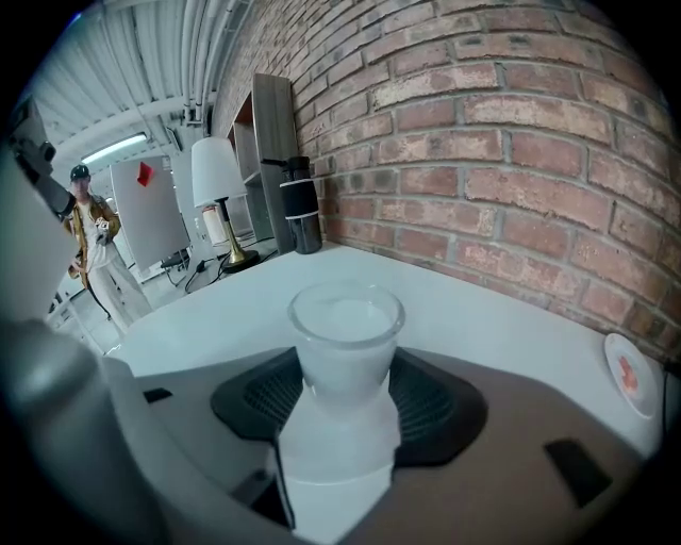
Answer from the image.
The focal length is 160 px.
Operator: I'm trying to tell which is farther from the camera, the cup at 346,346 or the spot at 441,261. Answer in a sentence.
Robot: The farther one is the spot at 441,261.
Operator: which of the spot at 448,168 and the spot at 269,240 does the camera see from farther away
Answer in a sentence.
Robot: I think the spot at 269,240.
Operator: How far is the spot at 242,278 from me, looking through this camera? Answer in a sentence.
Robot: Its depth is about 34.8 centimetres.
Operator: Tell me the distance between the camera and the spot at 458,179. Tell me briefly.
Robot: Maybe 20.5 centimetres.
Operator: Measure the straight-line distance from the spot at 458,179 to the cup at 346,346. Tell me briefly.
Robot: Best guess: 29.1 centimetres.
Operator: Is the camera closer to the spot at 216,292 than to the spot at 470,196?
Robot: No
